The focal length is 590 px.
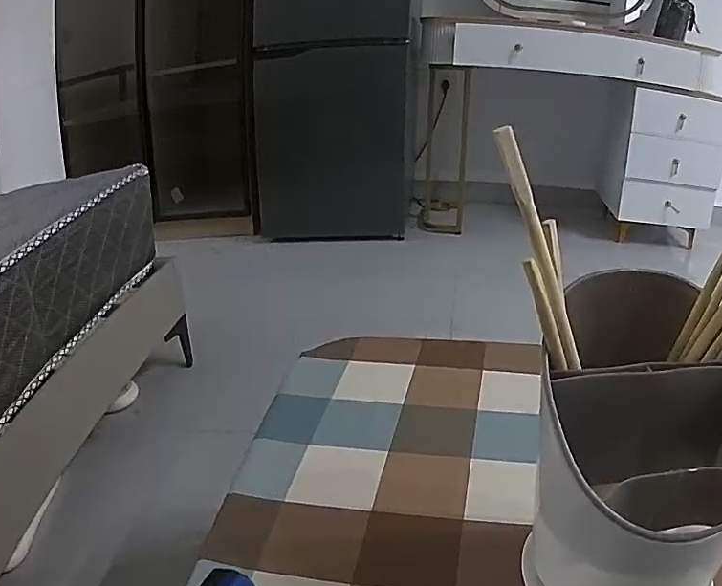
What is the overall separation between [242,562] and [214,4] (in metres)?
1.834

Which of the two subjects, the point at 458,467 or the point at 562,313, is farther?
the point at 458,467

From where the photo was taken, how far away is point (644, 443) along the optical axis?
0.254 m

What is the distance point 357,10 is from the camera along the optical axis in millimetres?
1599

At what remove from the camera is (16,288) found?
716 millimetres

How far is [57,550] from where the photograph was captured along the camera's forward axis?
0.772 metres

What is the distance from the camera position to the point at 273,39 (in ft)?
5.459

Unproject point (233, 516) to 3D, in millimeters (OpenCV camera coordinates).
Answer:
(-92, 145, 375)

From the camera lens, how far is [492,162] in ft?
7.369

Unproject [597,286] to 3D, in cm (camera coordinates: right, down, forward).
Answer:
(11.3, -0.5, 26.9)

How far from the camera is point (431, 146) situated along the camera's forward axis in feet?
7.142

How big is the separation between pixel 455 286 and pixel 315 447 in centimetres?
116.4

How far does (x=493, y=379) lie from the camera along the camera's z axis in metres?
0.508

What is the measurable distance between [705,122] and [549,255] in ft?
5.820

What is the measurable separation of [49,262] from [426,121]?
161.0cm

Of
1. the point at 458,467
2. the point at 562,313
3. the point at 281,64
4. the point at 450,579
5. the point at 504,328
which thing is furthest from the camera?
the point at 281,64

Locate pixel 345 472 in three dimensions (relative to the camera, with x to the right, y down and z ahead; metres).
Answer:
(-0.013, 0.127, 0.408)

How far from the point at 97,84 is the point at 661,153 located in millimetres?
1932

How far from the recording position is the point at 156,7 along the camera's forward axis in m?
1.755

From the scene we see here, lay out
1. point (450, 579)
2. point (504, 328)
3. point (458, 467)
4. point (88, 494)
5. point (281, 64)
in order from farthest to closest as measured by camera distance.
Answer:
point (281, 64), point (504, 328), point (88, 494), point (458, 467), point (450, 579)

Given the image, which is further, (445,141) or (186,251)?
(445,141)

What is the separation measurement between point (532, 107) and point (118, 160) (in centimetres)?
153.7
